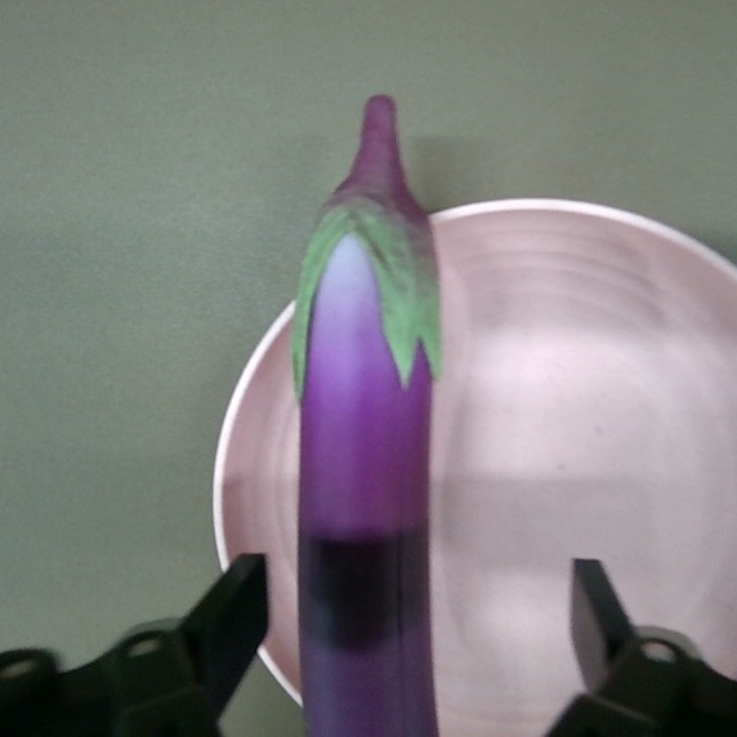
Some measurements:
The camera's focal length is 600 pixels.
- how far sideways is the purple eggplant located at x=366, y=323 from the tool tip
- Should be 1 cm left.
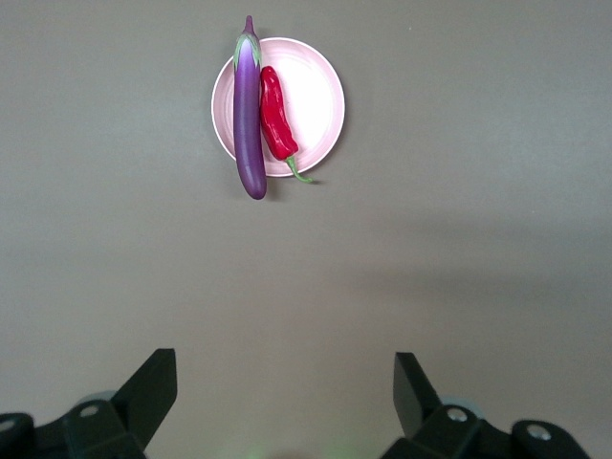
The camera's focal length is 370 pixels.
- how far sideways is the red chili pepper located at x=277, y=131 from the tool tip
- Should be 4 cm left.
